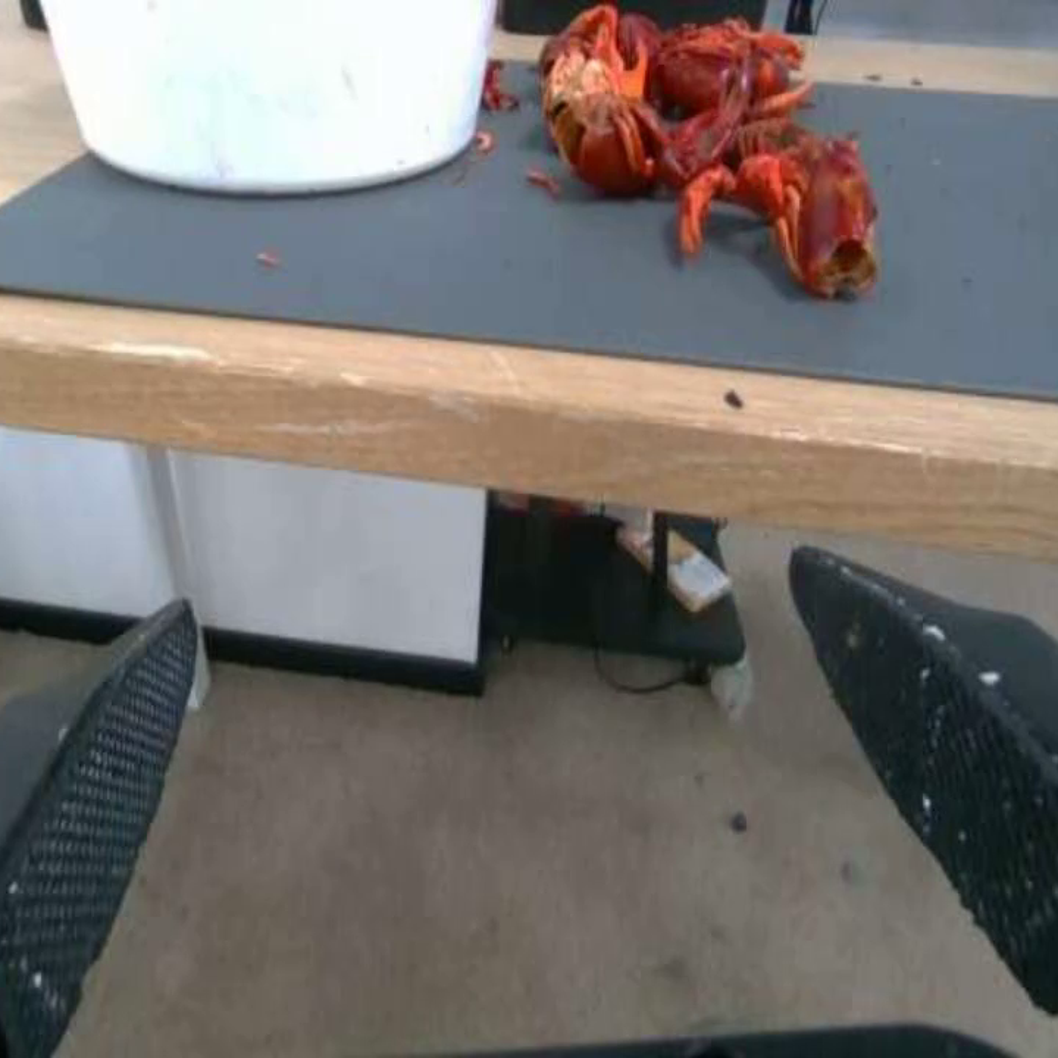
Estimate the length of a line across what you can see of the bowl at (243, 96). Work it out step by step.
Physical size ≈ 17.2 cm
Edges: (69, 96), (479, 96)
Size in pixels = 479 − 69 = 410 px
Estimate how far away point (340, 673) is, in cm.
118.4
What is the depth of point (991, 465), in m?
0.17
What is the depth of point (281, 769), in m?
1.08
